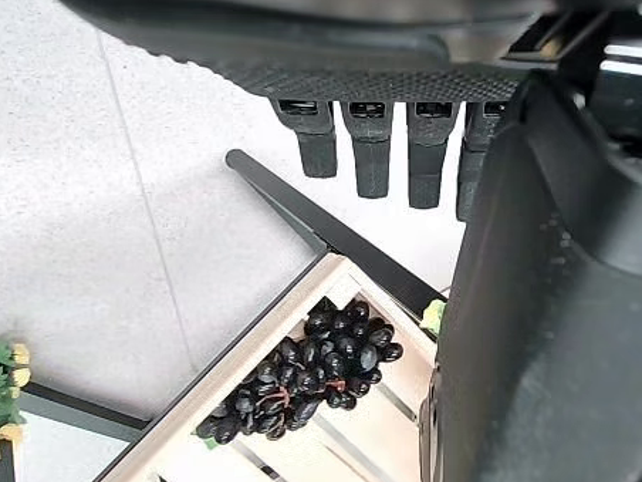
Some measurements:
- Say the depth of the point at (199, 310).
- Approximately 838mm.
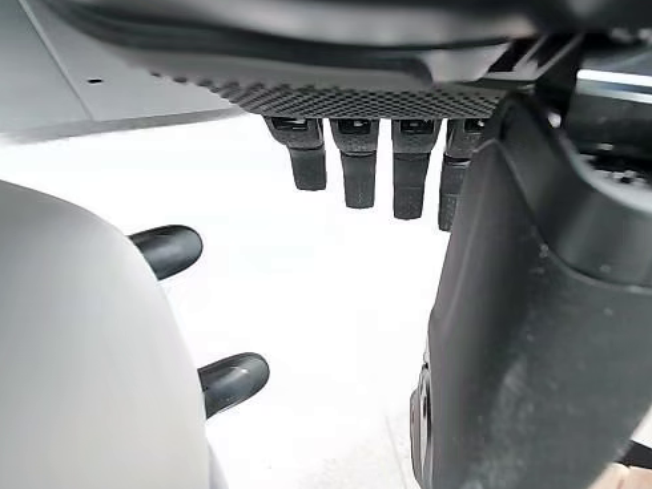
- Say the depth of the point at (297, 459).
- Approximately 648mm.
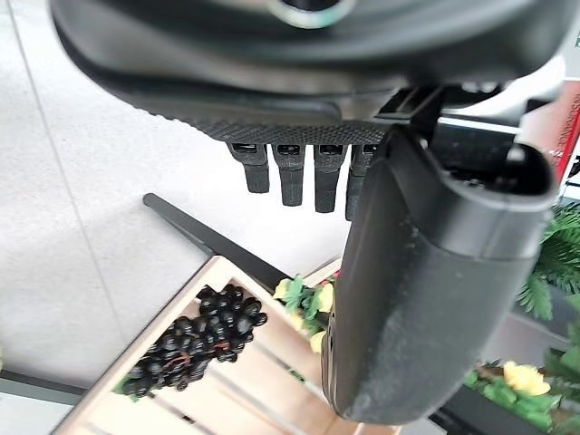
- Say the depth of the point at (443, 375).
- Approximately 60mm.
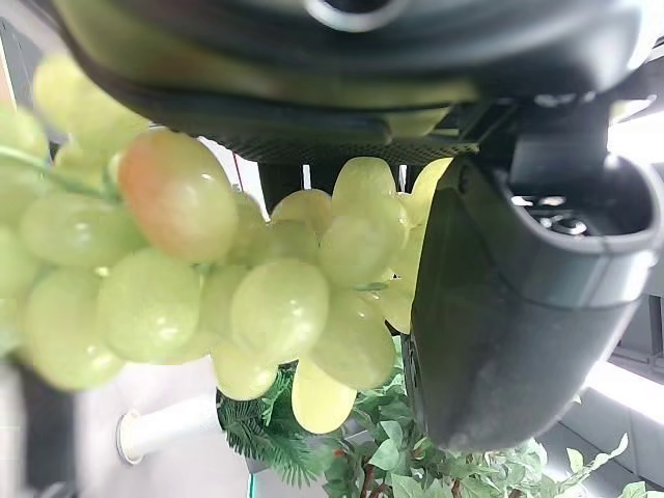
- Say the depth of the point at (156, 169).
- Approximately 66mm.
